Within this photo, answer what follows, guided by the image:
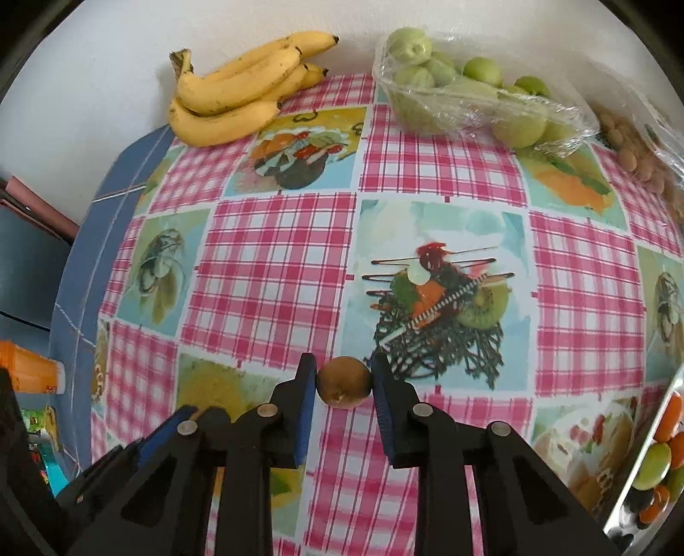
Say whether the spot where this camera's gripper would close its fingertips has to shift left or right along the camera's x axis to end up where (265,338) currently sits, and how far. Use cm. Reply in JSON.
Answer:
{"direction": "left", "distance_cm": 4.8}

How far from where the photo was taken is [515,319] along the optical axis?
0.128 meters

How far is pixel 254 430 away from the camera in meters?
0.067

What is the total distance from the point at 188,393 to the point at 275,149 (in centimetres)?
21.9

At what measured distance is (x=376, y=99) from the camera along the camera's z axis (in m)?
0.208

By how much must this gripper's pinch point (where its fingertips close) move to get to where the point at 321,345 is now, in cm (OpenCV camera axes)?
(-1.2, -0.6, 2.1)

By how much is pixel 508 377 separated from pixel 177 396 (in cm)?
22.7

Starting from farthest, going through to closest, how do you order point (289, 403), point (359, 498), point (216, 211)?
point (216, 211), point (359, 498), point (289, 403)

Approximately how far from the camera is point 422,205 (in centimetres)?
15.9

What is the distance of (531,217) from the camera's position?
13.9 centimetres

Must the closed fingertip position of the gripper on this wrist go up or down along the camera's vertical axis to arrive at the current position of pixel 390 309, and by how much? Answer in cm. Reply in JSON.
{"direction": "up", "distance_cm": 2.8}

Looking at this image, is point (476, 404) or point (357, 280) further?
point (357, 280)

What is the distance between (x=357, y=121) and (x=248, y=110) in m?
0.109

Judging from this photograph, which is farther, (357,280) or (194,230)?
(194,230)

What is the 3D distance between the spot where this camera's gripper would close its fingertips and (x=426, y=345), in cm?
4.8

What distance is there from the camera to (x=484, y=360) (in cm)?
12.7

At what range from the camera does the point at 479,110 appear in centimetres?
12.7

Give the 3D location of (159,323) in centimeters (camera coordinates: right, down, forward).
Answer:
(-15.4, 2.5, 18.5)

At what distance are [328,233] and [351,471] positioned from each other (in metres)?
0.149

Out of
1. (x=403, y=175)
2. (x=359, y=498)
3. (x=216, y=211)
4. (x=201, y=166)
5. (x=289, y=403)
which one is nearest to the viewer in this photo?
(x=289, y=403)

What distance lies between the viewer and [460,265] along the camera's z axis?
14.4 cm

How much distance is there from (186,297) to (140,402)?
0.111m

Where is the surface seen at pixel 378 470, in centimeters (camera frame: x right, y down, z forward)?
(2.1, 9.9, 12.2)

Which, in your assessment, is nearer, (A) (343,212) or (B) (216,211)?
(A) (343,212)

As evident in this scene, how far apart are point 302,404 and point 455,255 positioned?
12.0 centimetres

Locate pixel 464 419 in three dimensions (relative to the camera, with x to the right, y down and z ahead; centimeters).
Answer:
(6.8, 6.9, 12.0)

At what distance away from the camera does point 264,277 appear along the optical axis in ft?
0.562
